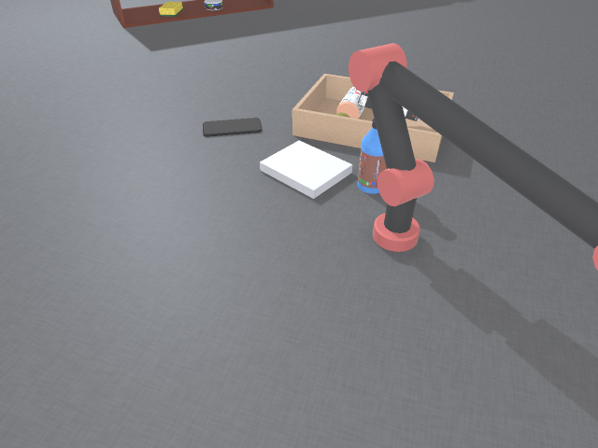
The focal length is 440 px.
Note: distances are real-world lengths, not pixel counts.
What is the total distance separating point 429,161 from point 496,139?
17.44 inches

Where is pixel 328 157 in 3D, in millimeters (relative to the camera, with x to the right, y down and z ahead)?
(71, -161, 1067)

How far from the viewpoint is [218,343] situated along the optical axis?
0.692 metres

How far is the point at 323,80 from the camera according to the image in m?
1.310

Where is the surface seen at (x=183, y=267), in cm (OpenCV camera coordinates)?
(-21.4, 8.1, 81.9)

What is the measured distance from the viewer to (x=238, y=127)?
121.6 centimetres

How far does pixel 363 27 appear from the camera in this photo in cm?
192.4

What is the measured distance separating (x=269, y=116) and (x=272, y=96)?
0.134 meters

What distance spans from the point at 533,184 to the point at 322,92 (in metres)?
0.820

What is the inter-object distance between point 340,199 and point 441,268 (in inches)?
10.72

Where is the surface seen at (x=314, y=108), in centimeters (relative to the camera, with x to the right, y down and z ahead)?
(4.5, -33.6, 129.0)

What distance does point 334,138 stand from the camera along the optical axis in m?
1.157

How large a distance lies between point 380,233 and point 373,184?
0.567ft

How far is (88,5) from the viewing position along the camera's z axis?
220.9 cm

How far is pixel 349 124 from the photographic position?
1.115m

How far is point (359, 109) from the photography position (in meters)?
1.207

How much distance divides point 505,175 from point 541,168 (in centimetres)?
4.8

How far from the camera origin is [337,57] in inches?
64.87
